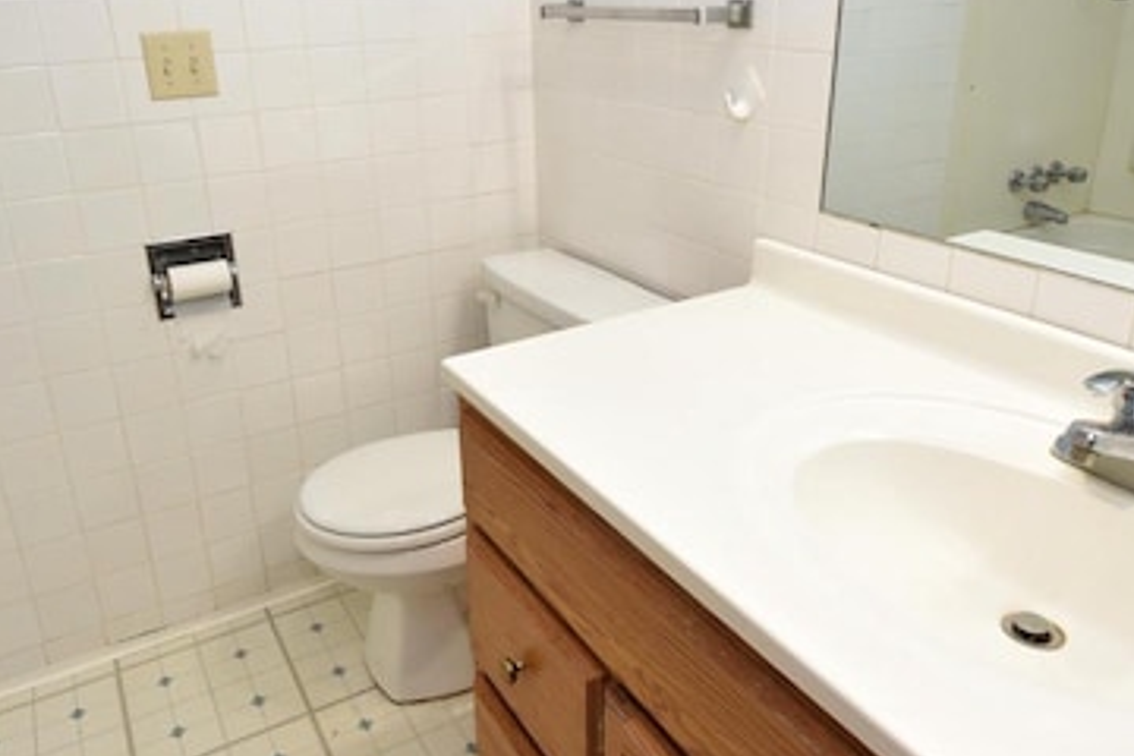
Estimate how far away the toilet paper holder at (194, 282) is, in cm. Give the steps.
Opposite edges: (150, 284), (238, 269)
Physical size ≈ 16.4 cm
Size in the image = √((238 - 150)² + (284 - 269)²) = 89 px
Focal length ≈ 910 px
Distance from the camera = focal length × physical size / size in the image = 910 × 16.4 / 89 = 167.7 cm
